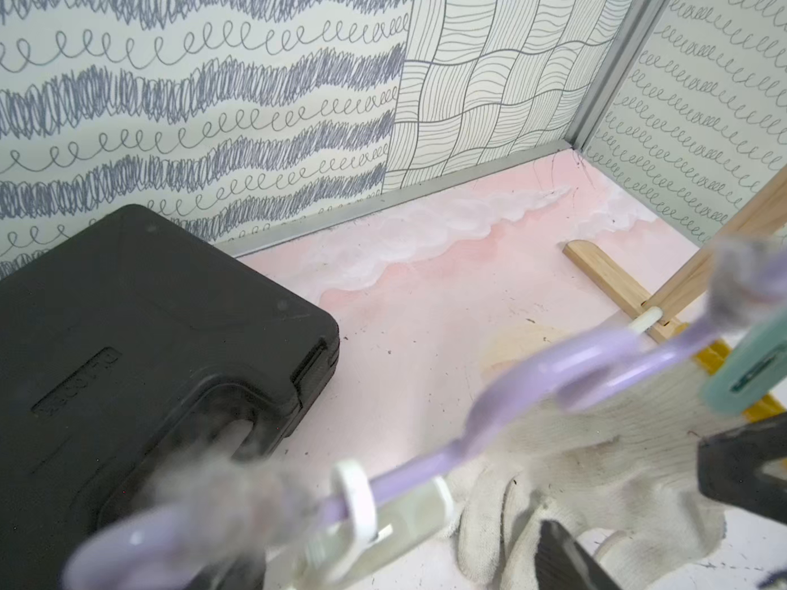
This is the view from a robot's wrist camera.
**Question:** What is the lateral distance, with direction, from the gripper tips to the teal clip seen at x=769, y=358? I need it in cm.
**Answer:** right: 12.8 cm

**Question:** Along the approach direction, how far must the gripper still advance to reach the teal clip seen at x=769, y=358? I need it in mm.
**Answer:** 51 mm

